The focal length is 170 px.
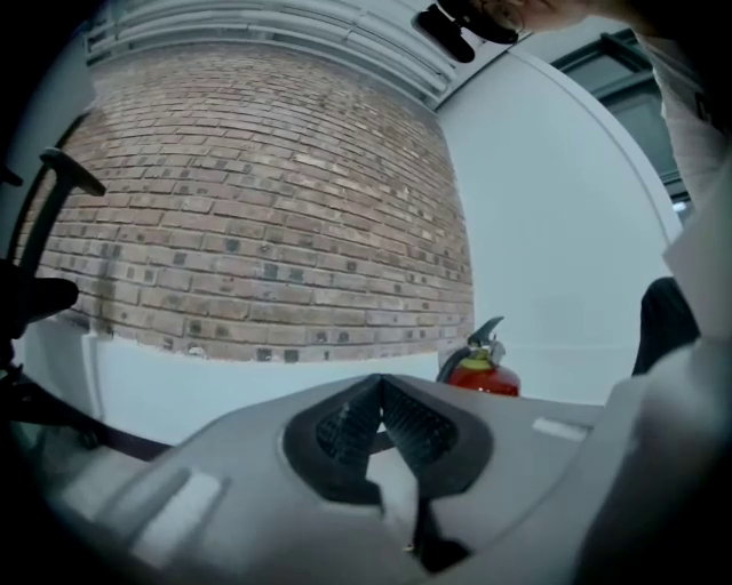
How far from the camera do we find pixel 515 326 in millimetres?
719

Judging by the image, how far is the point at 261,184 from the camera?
46.1cm

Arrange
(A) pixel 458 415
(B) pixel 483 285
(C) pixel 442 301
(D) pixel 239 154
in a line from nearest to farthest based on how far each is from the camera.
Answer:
(A) pixel 458 415, (D) pixel 239 154, (C) pixel 442 301, (B) pixel 483 285

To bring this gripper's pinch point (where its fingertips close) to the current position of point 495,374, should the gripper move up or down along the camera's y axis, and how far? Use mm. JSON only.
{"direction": "down", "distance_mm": 54}

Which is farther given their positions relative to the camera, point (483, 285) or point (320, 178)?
point (483, 285)

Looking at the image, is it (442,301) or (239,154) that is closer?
(239,154)

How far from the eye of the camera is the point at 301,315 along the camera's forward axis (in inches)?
18.96

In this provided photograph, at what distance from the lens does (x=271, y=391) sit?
1.299ft

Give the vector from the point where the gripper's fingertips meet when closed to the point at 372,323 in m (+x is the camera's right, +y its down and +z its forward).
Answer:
(-0.010, 0.068, 0.484)

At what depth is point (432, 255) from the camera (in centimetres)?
80.7

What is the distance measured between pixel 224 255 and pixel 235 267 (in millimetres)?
49

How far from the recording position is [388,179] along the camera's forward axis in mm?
740

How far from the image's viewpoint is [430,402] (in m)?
0.07

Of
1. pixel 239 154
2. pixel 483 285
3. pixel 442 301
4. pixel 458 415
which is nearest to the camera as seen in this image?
pixel 458 415

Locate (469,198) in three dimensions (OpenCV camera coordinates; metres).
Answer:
(0.666, -0.631, 1.016)

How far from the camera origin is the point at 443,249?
857 millimetres

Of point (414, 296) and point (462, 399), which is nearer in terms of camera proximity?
point (462, 399)

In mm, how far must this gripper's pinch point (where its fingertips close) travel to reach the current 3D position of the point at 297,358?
439

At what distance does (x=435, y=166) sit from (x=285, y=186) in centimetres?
99.4

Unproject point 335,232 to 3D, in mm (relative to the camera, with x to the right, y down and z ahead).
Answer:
(-129, -198, 574)

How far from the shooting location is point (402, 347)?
2.108 feet

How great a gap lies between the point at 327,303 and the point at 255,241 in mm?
289

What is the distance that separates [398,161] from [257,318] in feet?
3.20

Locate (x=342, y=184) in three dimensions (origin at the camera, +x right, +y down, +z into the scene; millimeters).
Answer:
(-120, -416, 614)

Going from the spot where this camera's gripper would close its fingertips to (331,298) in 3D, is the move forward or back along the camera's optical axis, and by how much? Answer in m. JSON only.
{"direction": "forward", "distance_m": 0.425}

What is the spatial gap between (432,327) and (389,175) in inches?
29.69

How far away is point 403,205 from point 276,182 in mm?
547
